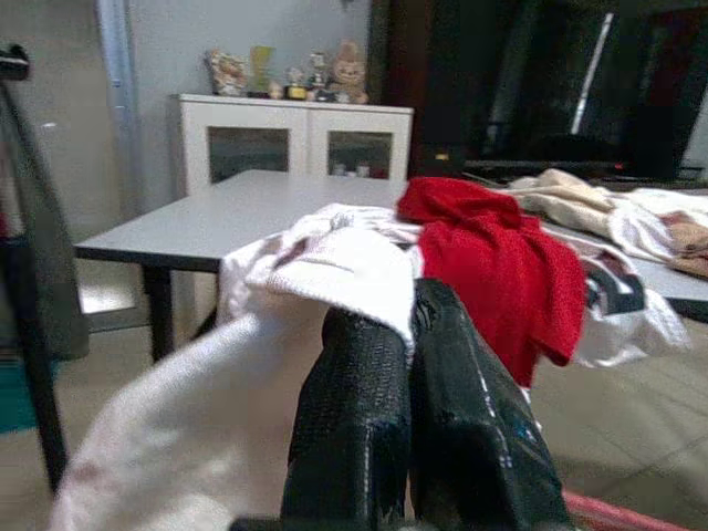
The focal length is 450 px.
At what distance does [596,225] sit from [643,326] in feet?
1.01

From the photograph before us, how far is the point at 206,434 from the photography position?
3.97 inches

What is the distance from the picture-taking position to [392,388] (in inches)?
2.40

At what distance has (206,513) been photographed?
101 mm

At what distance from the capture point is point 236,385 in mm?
96

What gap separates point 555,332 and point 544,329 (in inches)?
0.43

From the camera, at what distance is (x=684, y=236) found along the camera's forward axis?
647 millimetres

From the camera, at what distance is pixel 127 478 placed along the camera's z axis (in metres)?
0.10

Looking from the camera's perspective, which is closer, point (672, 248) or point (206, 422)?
point (206, 422)

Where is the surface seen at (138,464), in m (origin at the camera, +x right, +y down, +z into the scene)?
(-0.048, 0.043, 0.099)

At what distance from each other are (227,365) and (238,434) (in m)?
0.02

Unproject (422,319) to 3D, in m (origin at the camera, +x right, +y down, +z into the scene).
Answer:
(0.011, 0.009, 0.075)

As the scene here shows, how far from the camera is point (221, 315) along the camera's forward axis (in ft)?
1.67

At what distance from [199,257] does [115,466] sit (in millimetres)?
452

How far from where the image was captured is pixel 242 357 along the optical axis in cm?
9.3

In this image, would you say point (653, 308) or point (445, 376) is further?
point (653, 308)

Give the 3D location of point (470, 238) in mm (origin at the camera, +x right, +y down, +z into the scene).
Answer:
(132, -35, 530)

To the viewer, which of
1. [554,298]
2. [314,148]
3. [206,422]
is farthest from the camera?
[314,148]

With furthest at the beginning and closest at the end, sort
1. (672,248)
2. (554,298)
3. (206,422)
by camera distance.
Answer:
(672,248)
(554,298)
(206,422)

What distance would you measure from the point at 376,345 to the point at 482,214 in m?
0.59

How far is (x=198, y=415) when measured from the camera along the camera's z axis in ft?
0.33

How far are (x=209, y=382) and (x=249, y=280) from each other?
0.42 metres

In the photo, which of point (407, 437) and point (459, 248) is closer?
point (407, 437)
